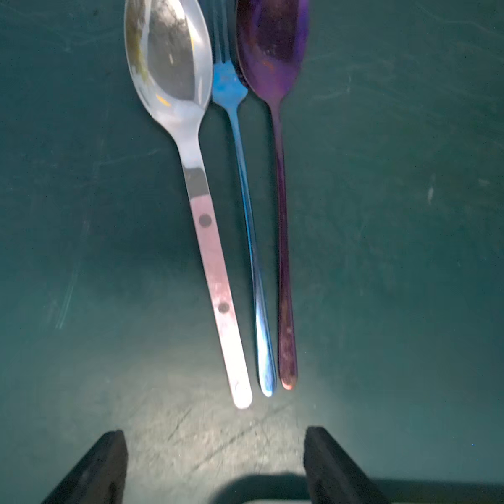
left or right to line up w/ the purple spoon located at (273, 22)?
right
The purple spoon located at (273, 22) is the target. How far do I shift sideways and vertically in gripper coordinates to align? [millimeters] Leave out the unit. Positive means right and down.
[31, -132]
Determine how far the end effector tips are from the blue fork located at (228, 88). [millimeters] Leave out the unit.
156
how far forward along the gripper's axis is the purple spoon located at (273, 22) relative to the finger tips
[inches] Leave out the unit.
5.3
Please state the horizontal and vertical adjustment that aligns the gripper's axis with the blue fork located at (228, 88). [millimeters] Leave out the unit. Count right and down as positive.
[6, -101]
